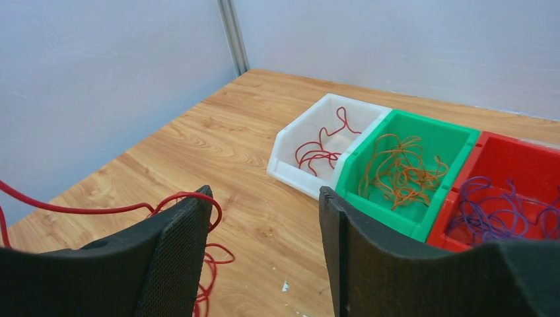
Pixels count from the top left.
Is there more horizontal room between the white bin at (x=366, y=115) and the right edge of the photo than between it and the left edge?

No.

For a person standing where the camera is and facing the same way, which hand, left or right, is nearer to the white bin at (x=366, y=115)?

Right.

